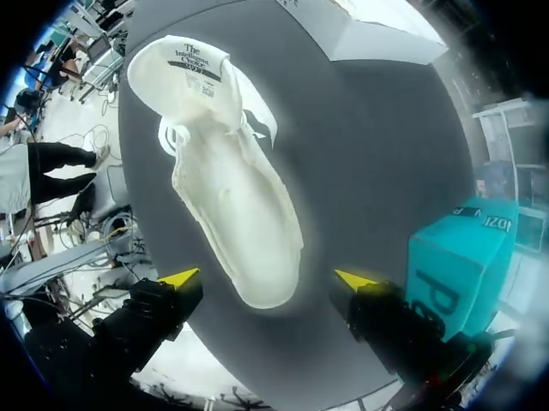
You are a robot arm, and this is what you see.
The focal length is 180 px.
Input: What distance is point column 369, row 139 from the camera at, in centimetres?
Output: It's 21.5 cm away.
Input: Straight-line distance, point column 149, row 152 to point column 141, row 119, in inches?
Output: Straight line: 2.6 in.
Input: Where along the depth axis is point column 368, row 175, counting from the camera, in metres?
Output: I'd say 0.220 m.
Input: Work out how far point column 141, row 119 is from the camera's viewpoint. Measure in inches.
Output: It's about 8.4 in away.
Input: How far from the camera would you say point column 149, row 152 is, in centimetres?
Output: Roughly 21.9 cm.
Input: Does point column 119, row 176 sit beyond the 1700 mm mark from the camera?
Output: No
